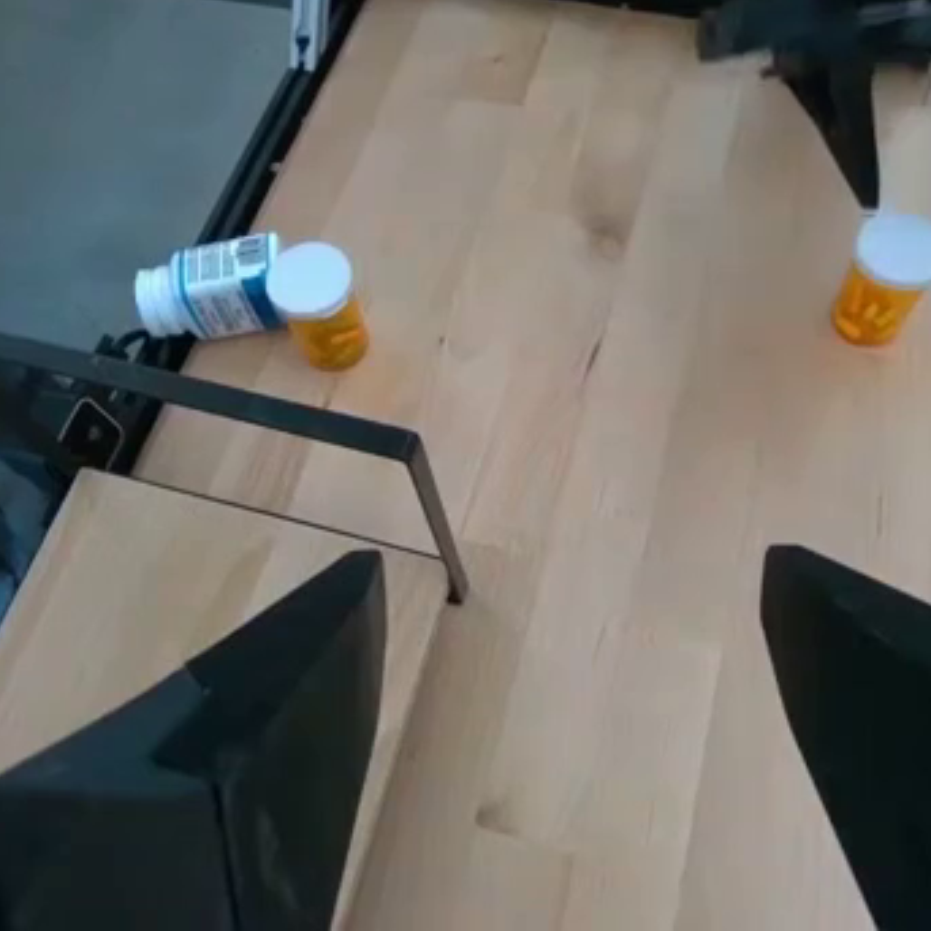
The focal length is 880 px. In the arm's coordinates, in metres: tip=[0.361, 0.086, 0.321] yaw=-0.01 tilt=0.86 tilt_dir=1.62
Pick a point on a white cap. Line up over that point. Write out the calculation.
White cap: pixel (886, 278)
Spot straight below the gripper: (578, 823)
Error right in the picture ≈ 0.164 m
Error up in the picture ≈ 0.244 m
Picture right, in the arm's axes = (cos(yaw), sin(yaw)) = (cos(-0.01), sin(-0.01)) = (1.000, -0.010)
Picture up, in the arm's axes = (-sin(yaw), cos(yaw)) = (0.010, 1.000)
Move = error right × picture right + error up × picture up = 0.164 × (1.000, -0.010) + 0.244 × (0.010, 1.000) = (0.166, 0.242) m
Goal = tip + move = (0.361, 0.086) + (0.166, 0.242) = (0.527, 0.328) m
Length of the move = √(0.166² + 0.242²) = 0.293 m
Lined up to begin with (within 0.02 m)? 0.293 ≥ 0.02, so no
